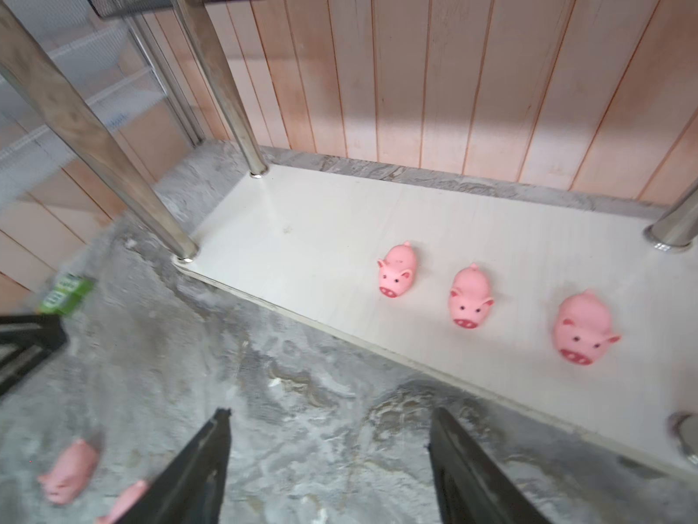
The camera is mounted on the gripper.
**Question:** If the pink pig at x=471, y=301 drifted to the left in the image and the figurine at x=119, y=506 didn't move, would the two get closer horizontally?
**Answer:** Yes.

**Question:** If the photo were a map with north at the top, would the figurine be north of the pink pig?
**Answer:** No.

**Question:** With pixel x increasing to the right, is the figurine's x-coordinate minus the image centre's x positive or negative?
**Answer:** Negative.

**Question:** Hooking the pink pig and towing it leftward across the picture would take it which way, away from the centre or toward the centre?
**Answer:** Toward the centre.

